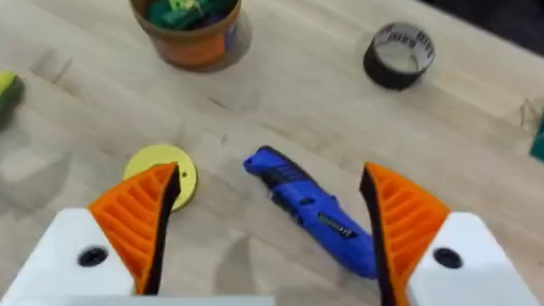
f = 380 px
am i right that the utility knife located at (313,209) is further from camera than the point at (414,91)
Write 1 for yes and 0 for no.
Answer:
0
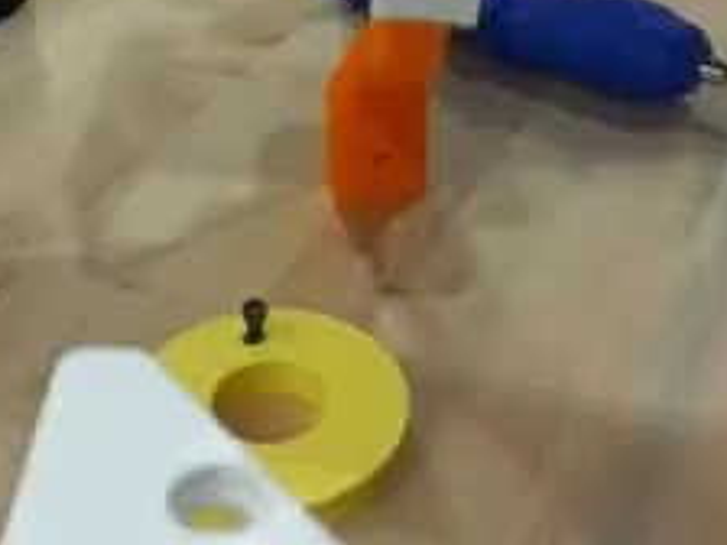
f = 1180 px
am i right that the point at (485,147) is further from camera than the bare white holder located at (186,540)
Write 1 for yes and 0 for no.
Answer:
1
